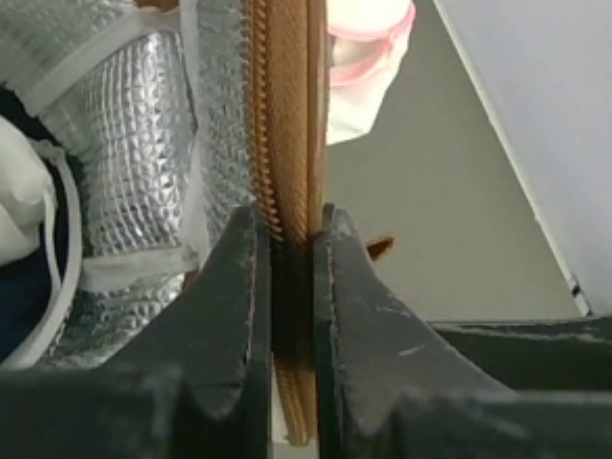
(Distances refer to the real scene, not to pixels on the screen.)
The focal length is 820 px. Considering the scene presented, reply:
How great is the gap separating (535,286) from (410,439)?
691 mm

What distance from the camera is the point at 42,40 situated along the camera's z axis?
312 millimetres

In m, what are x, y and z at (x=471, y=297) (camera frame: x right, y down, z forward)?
(0.126, 0.051, 0.640)

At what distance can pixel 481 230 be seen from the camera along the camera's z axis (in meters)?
0.66

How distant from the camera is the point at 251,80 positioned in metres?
0.12

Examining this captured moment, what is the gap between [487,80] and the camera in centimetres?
73.5

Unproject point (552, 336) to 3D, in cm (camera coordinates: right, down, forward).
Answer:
(5.8, 2.5, 19.9)

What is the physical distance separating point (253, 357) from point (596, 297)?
77.8 cm

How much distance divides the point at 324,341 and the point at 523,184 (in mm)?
667

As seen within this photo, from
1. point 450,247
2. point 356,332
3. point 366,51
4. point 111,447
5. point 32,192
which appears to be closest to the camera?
point 111,447

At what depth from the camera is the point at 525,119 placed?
73.9 centimetres

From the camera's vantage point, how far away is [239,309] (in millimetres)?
98

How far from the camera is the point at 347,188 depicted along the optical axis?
0.56m

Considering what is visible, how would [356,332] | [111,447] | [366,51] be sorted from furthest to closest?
[366,51], [356,332], [111,447]

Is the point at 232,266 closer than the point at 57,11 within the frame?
Yes

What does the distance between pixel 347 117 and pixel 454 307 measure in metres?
0.20

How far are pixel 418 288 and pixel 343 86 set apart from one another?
171mm

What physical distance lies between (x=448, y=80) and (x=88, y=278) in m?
0.41

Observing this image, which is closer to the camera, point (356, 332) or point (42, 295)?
point (356, 332)

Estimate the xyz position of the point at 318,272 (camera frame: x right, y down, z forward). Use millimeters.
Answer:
(2, 6, 112)

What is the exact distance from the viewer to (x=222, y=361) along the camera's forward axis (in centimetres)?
8.2

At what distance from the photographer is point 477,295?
646 mm

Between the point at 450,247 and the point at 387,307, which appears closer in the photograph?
the point at 387,307
